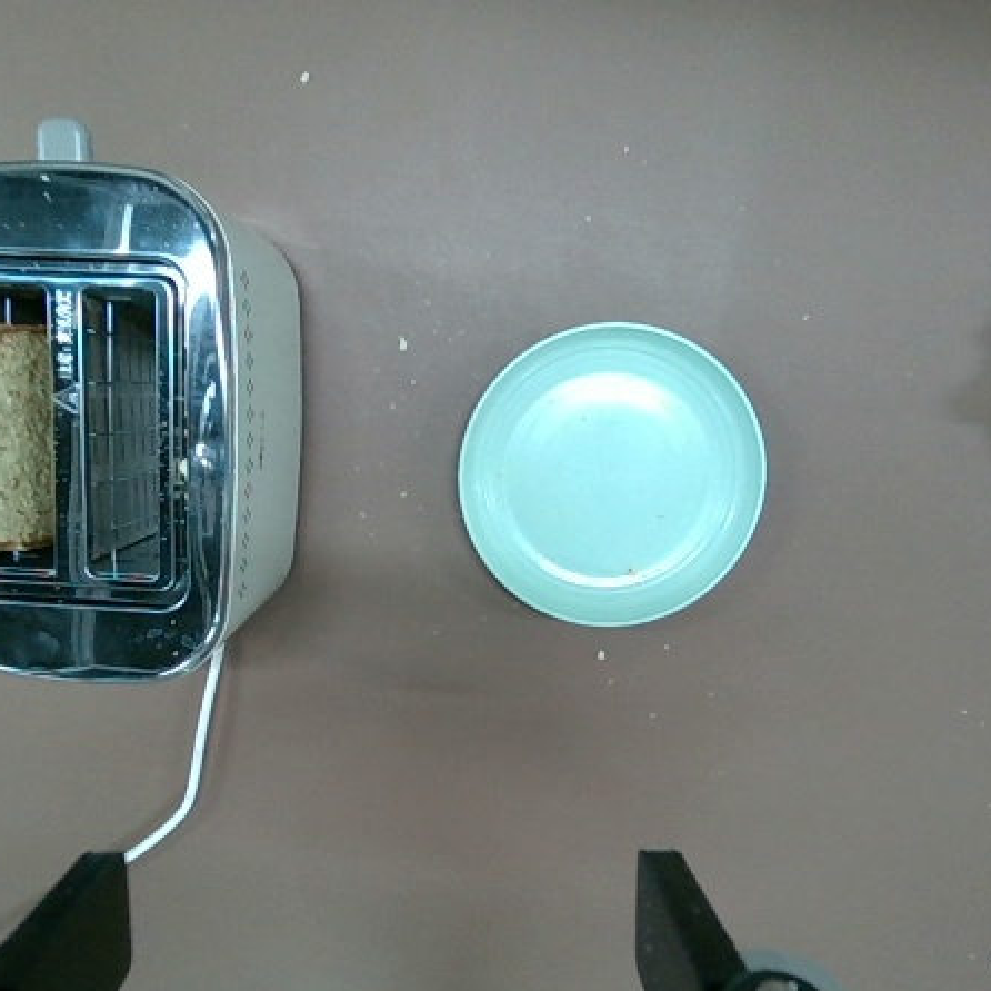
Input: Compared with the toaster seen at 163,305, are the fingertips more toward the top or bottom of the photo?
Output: Bottom
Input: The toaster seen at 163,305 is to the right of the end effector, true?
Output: No
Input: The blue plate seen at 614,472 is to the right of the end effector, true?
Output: Yes
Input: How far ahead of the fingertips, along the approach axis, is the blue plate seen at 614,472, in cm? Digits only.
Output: 42
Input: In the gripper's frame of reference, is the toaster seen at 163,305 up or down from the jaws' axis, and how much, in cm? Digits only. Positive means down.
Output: -15
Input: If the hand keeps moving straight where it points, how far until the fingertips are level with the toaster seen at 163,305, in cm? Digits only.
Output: 24
